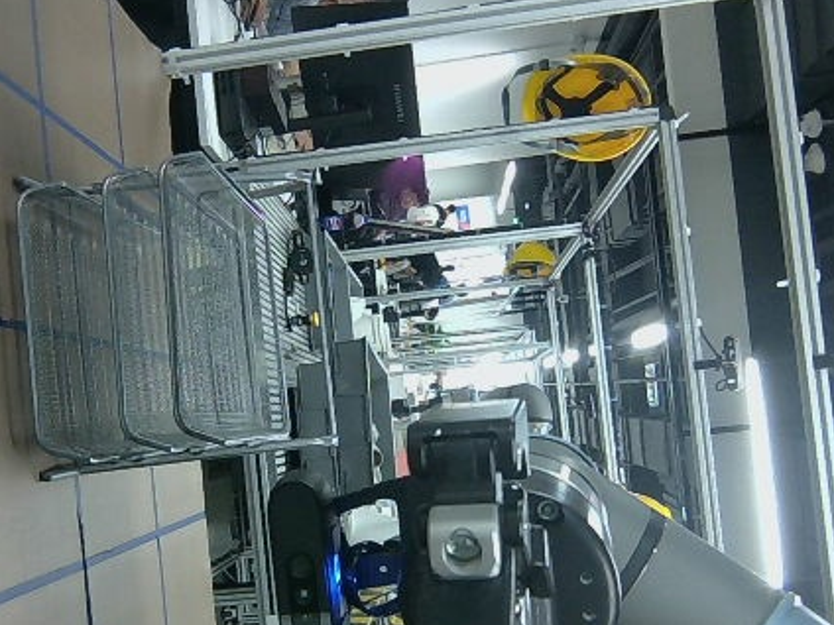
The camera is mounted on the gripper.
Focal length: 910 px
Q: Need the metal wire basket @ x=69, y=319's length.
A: 26.5 cm
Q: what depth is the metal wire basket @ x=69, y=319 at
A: 89.0 cm
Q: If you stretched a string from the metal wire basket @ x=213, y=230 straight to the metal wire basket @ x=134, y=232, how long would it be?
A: 9.8 cm
